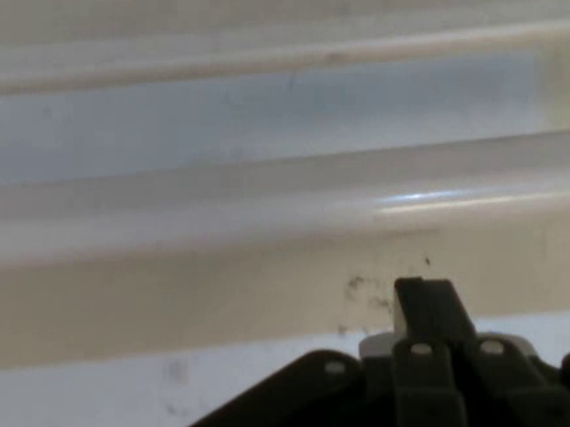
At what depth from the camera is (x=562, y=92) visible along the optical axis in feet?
1.033

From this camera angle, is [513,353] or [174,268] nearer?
[513,353]

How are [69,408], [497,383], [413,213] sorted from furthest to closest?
[69,408], [413,213], [497,383]

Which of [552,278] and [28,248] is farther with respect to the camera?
[552,278]

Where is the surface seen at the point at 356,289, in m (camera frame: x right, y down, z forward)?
(0.026, 0.028, 0.293)

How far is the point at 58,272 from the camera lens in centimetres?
29.5

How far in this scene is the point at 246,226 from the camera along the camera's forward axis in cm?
18.7

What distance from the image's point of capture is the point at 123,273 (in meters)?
0.295

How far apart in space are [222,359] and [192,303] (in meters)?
0.023

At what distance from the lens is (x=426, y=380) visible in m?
0.124

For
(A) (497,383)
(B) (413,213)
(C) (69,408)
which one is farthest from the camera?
(C) (69,408)

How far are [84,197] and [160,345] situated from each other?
110 millimetres

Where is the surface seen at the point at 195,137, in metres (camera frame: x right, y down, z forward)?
(-0.035, -0.030, 0.311)

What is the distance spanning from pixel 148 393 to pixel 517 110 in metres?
0.177

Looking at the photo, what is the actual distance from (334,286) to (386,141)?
0.204 feet

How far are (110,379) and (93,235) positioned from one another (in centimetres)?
11.2

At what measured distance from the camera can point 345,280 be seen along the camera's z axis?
293mm

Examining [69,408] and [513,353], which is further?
[69,408]

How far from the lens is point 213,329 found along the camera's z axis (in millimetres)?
289

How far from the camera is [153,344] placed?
0.288 meters

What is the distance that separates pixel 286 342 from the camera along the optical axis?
0.943 ft

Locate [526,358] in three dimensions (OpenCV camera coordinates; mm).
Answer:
(40, 24, 134)

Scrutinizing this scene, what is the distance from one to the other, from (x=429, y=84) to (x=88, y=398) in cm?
17.6
